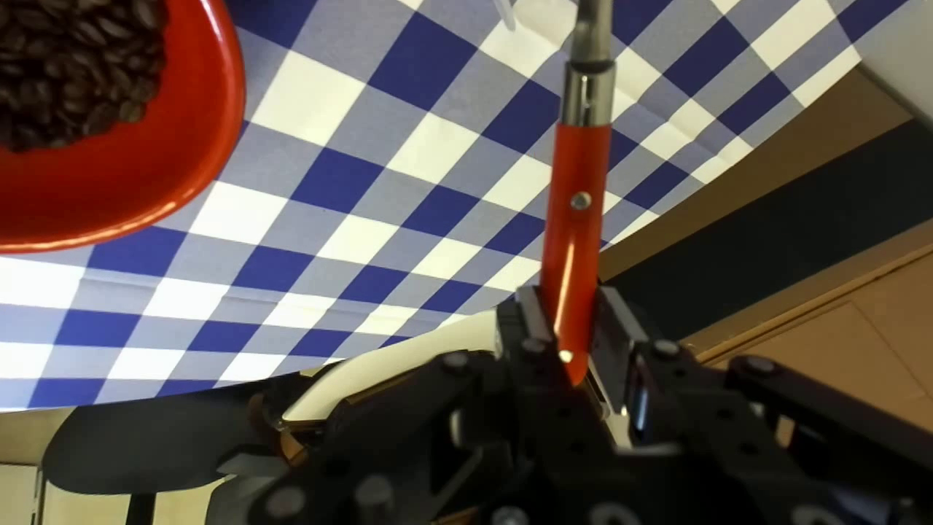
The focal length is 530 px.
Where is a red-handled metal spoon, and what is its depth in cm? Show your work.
Position in the image: (579, 175)
Endpoints: (549, 188), (604, 193)
Span in the image = √((604 − 549)² + (193 − 188)²) = 55 px
Real span ≈ 1.5 cm
Depth = focal length × real span ÷ span in the image = 530 × 1.5 ÷ 55 = 14.5 cm
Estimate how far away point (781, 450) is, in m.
0.090
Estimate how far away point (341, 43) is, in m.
0.243
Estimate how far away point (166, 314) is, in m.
0.361
